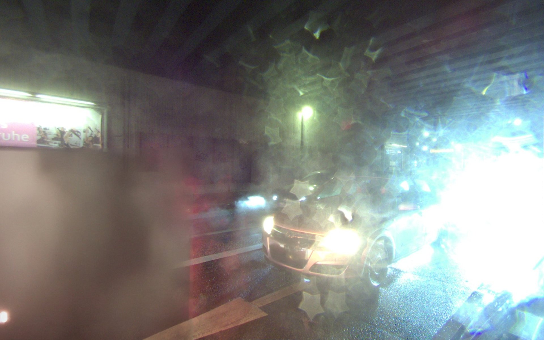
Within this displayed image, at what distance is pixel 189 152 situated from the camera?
11.9 metres

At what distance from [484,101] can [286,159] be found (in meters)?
11.8

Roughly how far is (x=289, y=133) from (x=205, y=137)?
5336 mm

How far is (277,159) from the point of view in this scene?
15.4 m

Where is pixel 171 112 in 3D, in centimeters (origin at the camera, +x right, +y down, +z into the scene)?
(-389, -211, 1135)

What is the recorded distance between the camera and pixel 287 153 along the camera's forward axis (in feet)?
52.0

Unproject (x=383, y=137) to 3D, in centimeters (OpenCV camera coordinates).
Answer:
(960, -234, 2354)

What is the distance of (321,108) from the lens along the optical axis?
19.0 meters

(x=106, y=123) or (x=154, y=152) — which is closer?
(x=106, y=123)

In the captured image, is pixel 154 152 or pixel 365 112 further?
pixel 365 112

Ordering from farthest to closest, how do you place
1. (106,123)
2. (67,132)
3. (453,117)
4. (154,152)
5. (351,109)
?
(453,117), (351,109), (154,152), (106,123), (67,132)

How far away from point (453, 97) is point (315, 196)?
14764 mm

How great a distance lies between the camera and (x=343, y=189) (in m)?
5.66

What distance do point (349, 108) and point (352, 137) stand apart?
206 cm

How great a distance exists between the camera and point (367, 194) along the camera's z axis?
524 centimetres

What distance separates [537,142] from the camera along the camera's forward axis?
198ft

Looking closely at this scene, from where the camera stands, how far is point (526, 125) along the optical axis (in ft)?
198

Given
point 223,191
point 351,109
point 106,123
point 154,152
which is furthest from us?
point 351,109

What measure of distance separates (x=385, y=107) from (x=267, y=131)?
891 cm

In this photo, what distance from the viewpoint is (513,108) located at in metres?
18.0

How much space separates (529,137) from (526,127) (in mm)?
2866

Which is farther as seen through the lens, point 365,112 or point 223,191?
point 365,112

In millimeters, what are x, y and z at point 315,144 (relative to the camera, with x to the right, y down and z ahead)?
(2914, -1347, 17502)
